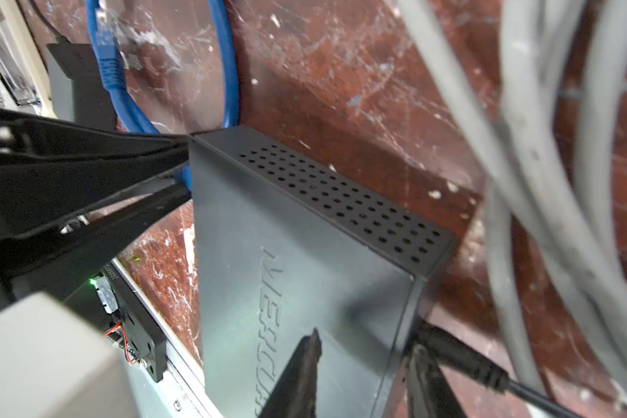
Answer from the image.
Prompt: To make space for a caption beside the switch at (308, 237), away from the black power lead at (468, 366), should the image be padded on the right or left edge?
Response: Left

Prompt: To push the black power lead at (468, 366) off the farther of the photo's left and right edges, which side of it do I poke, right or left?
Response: Right

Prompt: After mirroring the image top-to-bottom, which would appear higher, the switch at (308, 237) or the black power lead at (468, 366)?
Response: The black power lead

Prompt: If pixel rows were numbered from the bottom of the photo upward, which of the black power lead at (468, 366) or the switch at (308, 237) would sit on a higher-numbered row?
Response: The switch

